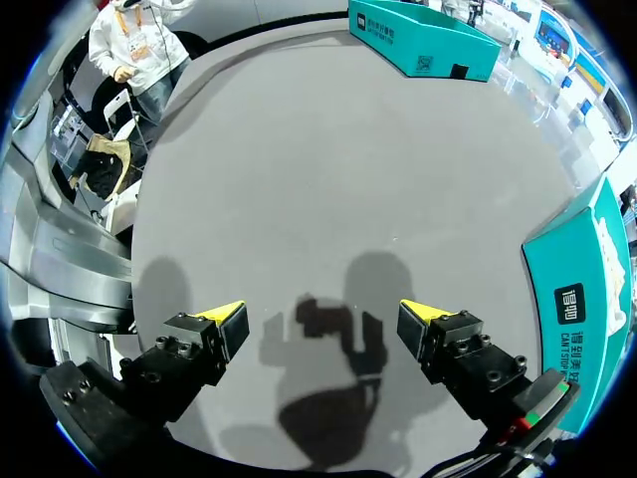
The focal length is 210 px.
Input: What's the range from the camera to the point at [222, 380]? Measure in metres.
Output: About 0.189 m.
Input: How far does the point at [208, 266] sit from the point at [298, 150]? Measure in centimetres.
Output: About 20.3 cm.
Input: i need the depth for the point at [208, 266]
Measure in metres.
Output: About 0.243 m.
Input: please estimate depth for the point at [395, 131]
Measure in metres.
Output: About 0.290 m.
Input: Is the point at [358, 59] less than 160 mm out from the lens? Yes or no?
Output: No.
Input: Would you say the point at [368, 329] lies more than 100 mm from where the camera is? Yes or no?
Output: Yes.
